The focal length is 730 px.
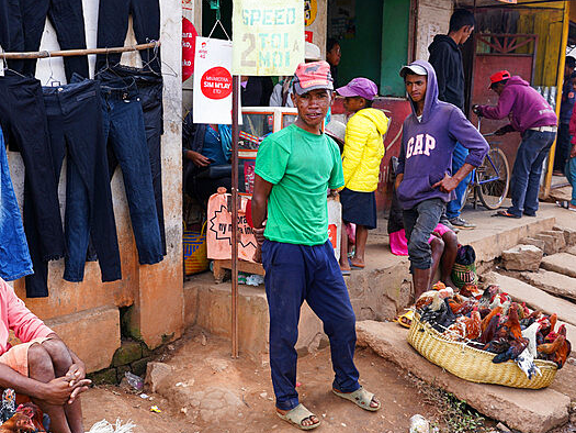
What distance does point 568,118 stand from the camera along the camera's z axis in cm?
1293

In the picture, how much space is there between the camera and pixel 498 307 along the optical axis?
5.58m

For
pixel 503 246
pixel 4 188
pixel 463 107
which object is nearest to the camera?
pixel 4 188

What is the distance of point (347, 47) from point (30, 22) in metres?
7.22

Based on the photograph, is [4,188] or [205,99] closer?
[4,188]

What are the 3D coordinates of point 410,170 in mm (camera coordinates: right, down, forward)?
(1007, -371, 6150)

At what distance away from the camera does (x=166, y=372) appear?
5.43 meters

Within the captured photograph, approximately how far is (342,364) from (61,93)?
2606mm

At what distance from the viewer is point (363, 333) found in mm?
5960

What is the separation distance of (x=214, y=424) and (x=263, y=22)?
274 cm

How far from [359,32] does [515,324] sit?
266 inches

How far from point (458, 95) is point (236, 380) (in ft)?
17.2

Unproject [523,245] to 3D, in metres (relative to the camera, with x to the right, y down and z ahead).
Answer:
(2.78, 0.35, 8.87)

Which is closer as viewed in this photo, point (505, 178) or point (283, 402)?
point (283, 402)

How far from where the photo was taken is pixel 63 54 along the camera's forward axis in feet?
15.8

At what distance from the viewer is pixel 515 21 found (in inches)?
490

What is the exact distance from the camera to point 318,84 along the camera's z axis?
4403 millimetres

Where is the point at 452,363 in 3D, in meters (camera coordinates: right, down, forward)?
(1.18, 1.06, 5.30)

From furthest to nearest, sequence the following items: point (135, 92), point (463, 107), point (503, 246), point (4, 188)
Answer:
point (463, 107) > point (503, 246) > point (135, 92) > point (4, 188)

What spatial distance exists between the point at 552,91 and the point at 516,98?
3.35 metres

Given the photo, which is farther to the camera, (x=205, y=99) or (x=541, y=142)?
(x=541, y=142)

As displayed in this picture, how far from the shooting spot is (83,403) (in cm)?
489

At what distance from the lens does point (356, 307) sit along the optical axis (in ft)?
21.2
